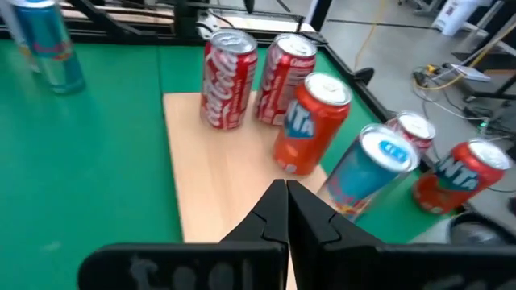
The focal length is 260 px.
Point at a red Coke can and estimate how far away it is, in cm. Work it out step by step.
Pixel: (409, 123)
Endpoints: (397, 114), (431, 142)
Size in pixels = √((431 − 397)² + (142 − 114)²) = 44 px
Real size ≈ 5.7 cm
Depth = focal length × real size ÷ size in pixels = 260 × 5.7 ÷ 44 = 33.7 cm
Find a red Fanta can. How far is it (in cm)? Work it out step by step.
Pixel: (470, 169)
Endpoints: (447, 156), (473, 195)
Size in pixels = √((473 − 447)² + (195 − 156)²) = 47 px
Real size ≈ 6.3 cm
Depth = focal length × real size ÷ size in pixels = 260 × 6.3 ÷ 47 = 34.9 cm
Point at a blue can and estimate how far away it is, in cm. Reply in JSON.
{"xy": [36, 12], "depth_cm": 32.3}
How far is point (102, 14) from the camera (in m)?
0.492
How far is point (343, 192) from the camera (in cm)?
24.4
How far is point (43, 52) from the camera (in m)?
0.357
